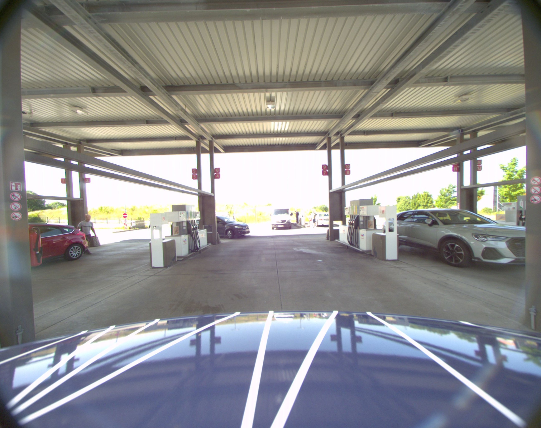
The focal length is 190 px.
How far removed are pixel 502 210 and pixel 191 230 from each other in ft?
43.9

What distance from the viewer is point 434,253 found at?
5.53m

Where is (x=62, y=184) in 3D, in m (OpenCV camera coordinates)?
(-11.11, -1.70, 10.10)

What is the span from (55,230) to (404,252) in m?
13.2

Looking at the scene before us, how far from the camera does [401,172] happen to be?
442 centimetres

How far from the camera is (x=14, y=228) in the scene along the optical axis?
2.22m

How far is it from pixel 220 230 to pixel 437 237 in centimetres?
1101

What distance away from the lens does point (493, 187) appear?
859cm

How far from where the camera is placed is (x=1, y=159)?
2.15 metres

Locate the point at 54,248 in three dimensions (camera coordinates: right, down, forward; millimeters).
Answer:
(-7590, 1128, 6652)

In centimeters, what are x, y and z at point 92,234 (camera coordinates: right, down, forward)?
(-822, 83, 873)

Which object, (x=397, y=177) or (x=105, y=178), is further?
(x=397, y=177)

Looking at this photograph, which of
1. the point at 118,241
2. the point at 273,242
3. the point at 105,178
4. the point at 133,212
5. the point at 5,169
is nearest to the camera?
the point at 5,169

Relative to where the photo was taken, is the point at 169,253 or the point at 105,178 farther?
the point at 169,253

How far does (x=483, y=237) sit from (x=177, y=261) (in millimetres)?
8377

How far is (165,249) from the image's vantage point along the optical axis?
5793 millimetres

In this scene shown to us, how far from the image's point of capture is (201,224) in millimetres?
10112

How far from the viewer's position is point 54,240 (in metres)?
6.76

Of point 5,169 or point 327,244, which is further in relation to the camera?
point 327,244

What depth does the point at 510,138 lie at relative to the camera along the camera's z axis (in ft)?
7.89

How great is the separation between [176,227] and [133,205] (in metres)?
56.9

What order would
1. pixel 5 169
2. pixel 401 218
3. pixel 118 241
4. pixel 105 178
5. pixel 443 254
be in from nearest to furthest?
pixel 5 169 → pixel 105 178 → pixel 443 254 → pixel 401 218 → pixel 118 241

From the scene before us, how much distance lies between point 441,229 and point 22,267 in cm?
841
